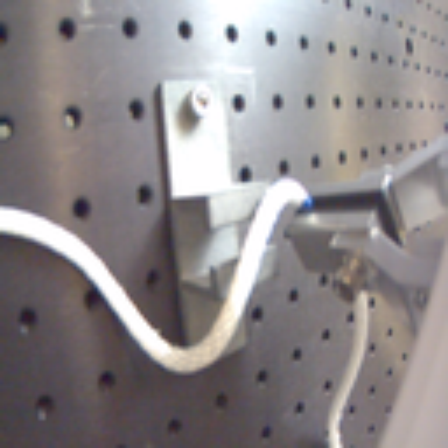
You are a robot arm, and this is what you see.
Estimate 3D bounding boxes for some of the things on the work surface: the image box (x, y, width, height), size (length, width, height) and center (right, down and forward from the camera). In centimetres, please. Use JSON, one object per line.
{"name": "metal bracket", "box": [161, 80, 105, 263], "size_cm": [7.7, 3.1, 2.8], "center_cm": [-0.2, -0.5, 14.0]}

